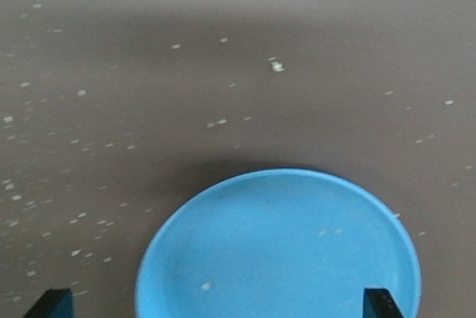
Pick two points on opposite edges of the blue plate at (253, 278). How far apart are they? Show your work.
Physical size: about 19.7 cm
Opposite edges: (137, 290), (419, 290)
Apparent size = 419 - 137 = 282 px
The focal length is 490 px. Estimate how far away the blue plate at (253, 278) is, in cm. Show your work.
Distance = focal length * physical size / apparent size = 490 * 19.7 / 282 = 34.2 cm
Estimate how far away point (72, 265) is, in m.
0.352
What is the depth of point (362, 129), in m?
0.340
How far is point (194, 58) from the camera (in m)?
0.319
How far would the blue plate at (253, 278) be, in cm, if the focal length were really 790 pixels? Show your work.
Distance = focal length * physical size / apparent size = 790 * 19.7 / 282 = 55.2 cm
